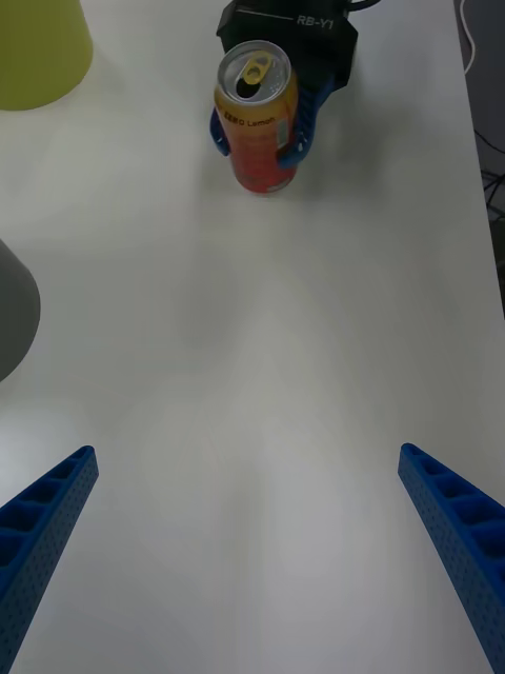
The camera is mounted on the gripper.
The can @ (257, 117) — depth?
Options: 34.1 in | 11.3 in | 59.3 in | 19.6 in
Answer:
11.3 in
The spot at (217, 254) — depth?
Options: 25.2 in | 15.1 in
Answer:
15.1 in
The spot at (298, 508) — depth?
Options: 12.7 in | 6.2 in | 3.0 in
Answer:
12.7 in
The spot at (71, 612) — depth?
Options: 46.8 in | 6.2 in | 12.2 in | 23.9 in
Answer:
12.2 in
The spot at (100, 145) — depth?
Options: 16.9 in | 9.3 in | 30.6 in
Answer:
16.9 in
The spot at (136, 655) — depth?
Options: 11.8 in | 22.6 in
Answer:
11.8 in
